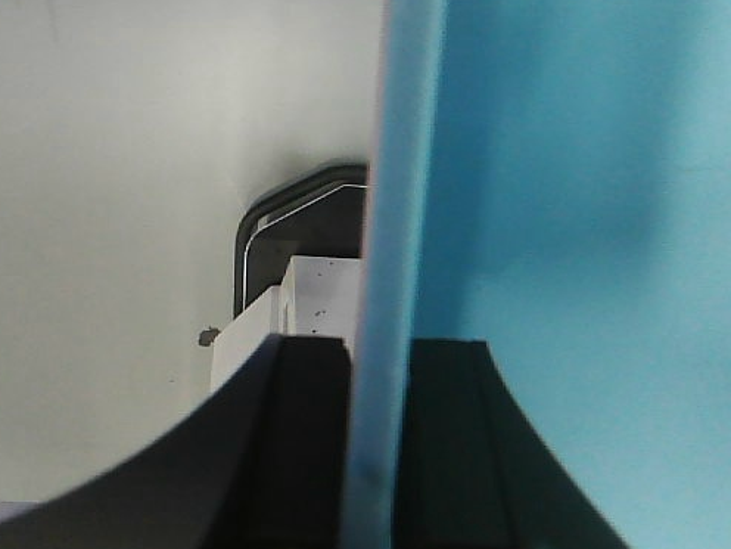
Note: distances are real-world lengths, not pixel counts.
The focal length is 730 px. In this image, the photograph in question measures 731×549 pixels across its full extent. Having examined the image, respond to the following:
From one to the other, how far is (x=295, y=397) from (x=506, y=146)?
0.078 meters

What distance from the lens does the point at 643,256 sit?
0.160 m

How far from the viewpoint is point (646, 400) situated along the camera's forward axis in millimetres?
173

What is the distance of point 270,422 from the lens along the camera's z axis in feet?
0.320

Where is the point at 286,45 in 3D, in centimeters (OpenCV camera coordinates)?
(-10.5, -30.5, 96.0)

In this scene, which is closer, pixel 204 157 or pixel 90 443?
pixel 204 157

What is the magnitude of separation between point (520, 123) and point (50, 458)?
1229 millimetres

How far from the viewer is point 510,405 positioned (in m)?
0.101

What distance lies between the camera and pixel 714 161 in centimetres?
15.7

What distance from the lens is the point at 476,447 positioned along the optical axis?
91mm

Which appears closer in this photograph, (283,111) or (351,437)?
(351,437)

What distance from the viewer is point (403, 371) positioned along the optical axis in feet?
0.317

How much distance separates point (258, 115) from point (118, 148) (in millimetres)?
196

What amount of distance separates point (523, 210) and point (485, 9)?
43mm

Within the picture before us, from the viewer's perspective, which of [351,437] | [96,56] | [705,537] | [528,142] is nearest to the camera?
[351,437]

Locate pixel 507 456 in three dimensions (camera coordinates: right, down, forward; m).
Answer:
(0.017, 0.022, 0.090)

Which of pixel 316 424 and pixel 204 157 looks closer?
pixel 316 424

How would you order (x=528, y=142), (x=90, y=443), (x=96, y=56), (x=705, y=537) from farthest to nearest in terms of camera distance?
(x=90, y=443)
(x=96, y=56)
(x=705, y=537)
(x=528, y=142)

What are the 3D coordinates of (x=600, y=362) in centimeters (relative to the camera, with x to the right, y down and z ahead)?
(5.3, 2.0, 16.9)

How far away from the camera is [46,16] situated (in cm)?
98.1

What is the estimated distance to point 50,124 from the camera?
97.9 centimetres

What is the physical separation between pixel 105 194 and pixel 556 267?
0.951 metres
